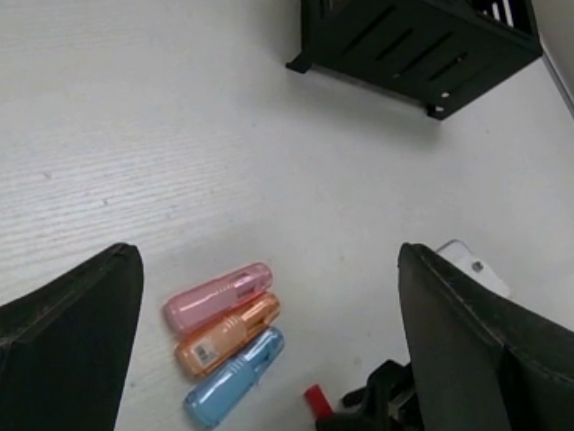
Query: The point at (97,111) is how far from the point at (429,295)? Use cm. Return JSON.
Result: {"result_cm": 37.1}
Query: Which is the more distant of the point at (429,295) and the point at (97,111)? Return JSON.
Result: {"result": "point at (97,111)"}
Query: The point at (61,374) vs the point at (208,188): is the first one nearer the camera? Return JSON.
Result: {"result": true}
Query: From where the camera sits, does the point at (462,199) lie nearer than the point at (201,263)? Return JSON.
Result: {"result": false}
